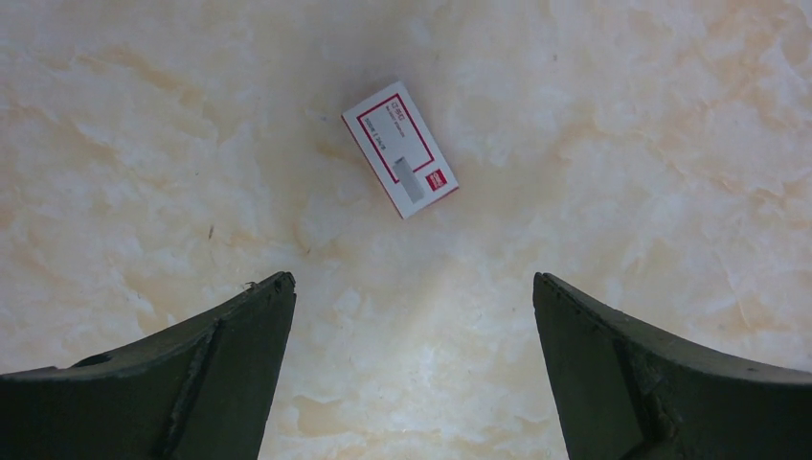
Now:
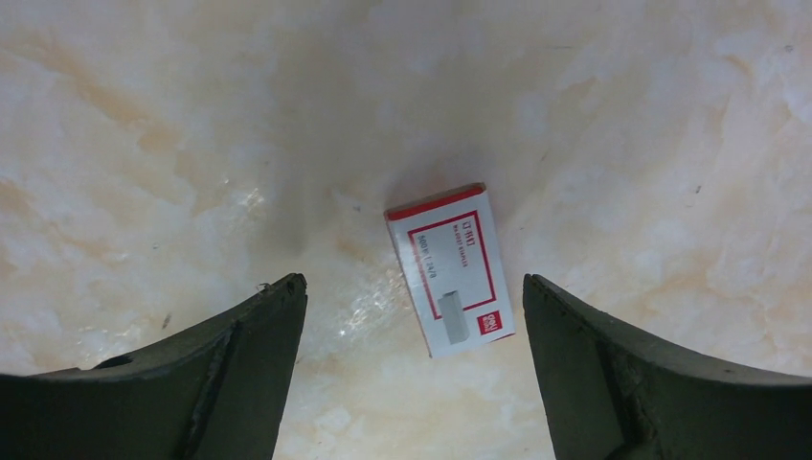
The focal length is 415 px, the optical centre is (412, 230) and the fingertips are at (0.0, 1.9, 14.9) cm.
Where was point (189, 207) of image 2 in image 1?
[215, 140]
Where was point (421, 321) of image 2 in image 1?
[386, 188]
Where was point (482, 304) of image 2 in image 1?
[425, 165]
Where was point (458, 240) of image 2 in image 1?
[392, 116]
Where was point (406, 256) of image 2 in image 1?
[360, 136]
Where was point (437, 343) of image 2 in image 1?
[403, 204]
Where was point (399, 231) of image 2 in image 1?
[350, 117]
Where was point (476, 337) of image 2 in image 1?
[430, 194]
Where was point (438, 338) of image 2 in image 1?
[402, 200]
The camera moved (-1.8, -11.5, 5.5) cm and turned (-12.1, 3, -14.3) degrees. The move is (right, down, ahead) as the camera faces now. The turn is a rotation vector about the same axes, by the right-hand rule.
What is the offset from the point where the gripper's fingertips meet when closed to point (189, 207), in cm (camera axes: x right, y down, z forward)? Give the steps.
Match in image 1: (215, 140)
Lens distortion: small
With the camera's turn undone = (215, 140) rotated by (12.1, -3, 14.3) degrees = (213, -17)
Shift in y = -17 - 207 = -224 px
Pixels from centre = -17 - 230 = -247 px
Depth = (focal length · move down - pixels from centre · move ahead) / shift = (415 · (-11.5) - (-247) · 5.5) / (-224) = (-4772.5 - (-1358.5)) / (-224) = -3414 / (-224) = 15.2 cm
Right of the camera = (x - centre x) · depth / focal length = (189 - 412) · 15.2 / 415 = -8.2 cm
Down from the camera = (y - centre y) · depth / focal length = (207 - 230) · 15.2 / 415 = -0.8 cm
From the fingertips = (right, down, depth) - fingertips = (-8.2, -0.8, 15.2) - (0.0, 1.9, 14.9) = (-8.2, -2.7, 0.3) cm
Between the fingers? no
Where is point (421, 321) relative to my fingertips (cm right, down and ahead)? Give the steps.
Match in image 1: (386, 188)
Lens distortion: small
With the camera's turn undone = (386, 188) rotated by (12.1, -3, 14.3) degrees = (386, 88)
Shift in y = 88 - 321 = -233 px
Pixels from centre = 88 - 230 = -142 px
Depth = (focal length · move down - pixels from centre · move ahead) / shift = (415 · (-11.5) - (-142) · 5.5) / (-233) = (-4772.5 - (-781)) / (-233) = -3991.5 / (-233) = 17.1 cm
Right of the camera = (x - centre x) · depth / focal length = (421 - 412) · 17.1 / 415 = 0.4 cm
Down from the camera = (y - centre y) · depth / focal length = (321 - 230) · 17.1 / 415 = 3.7 cm
From the fingertips = (right, down, depth) - fingertips = (0.4, 3.7, 17.1) - (0.0, 1.9, 14.9) = (0.4, 1.8, 2.2) cm
Between the fingers? no
